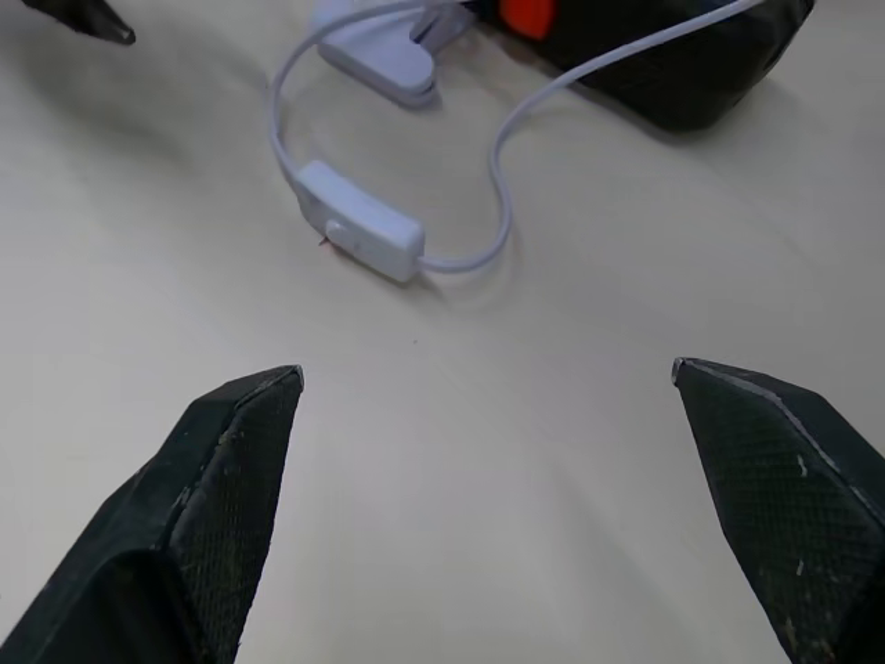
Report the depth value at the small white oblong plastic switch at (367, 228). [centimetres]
20.8
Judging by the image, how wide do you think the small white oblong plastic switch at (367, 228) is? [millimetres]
25
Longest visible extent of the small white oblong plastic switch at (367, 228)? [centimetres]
5.7
